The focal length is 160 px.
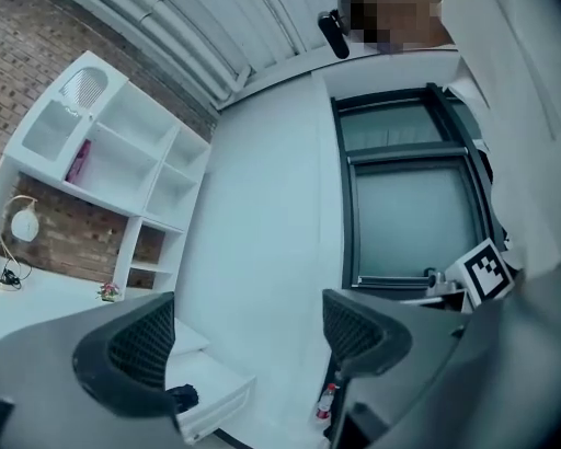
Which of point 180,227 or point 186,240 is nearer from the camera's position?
point 180,227

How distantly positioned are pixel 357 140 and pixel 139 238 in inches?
74.21

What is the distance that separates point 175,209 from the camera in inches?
39.99

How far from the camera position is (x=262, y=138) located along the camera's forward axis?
3.808 feet

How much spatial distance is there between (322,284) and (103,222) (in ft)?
4.209

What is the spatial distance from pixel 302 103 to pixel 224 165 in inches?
31.96

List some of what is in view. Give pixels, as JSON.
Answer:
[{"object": "umbrella", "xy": [183, 399]}]

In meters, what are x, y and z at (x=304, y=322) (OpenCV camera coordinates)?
(0.113, 0.435, 0.692)

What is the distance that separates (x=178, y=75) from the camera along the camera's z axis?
100.2cm

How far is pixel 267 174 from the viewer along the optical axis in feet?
3.377

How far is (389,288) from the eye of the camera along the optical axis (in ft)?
2.739

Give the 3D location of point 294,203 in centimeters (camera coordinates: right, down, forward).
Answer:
(7.5, -11.4, 89.0)

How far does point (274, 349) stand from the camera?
0.699 m

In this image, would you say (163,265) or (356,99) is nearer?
(163,265)

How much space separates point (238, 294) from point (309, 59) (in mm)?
1909

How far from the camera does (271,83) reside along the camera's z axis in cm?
127.6

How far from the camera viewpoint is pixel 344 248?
0.947 metres

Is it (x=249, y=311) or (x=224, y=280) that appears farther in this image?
(x=224, y=280)
